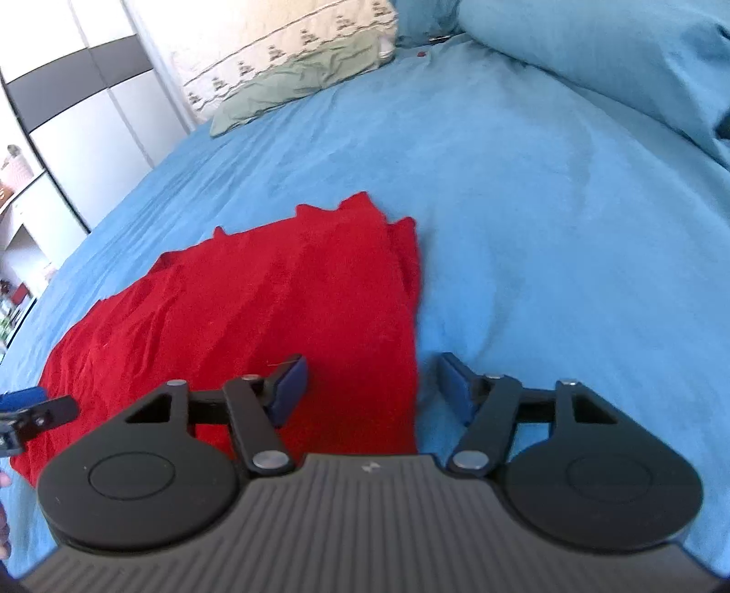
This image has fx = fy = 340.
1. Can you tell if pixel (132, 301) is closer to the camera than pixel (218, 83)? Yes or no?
yes
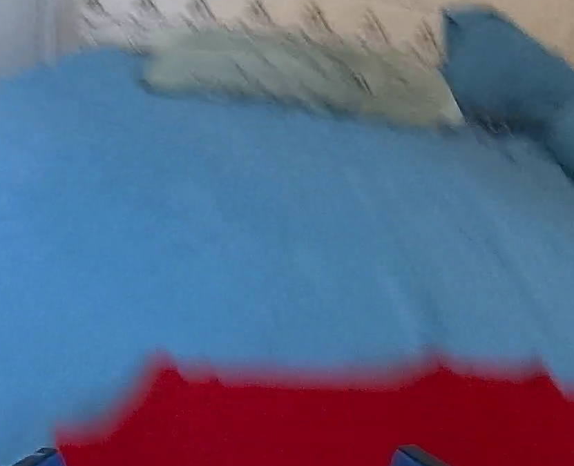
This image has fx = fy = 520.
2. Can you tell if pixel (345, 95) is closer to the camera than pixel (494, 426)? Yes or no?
no
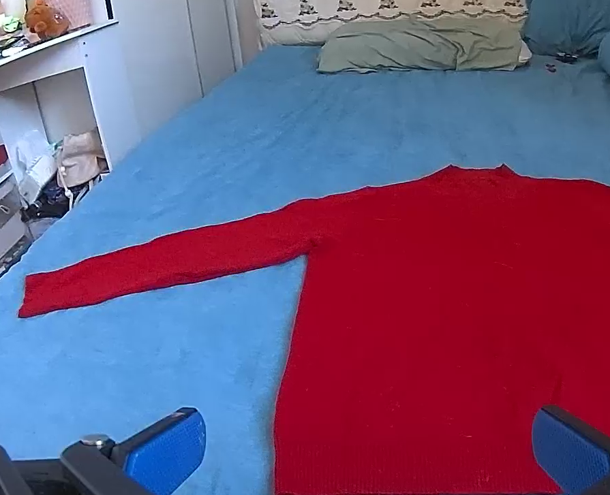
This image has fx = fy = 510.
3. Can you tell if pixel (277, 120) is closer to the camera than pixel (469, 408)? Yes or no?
no
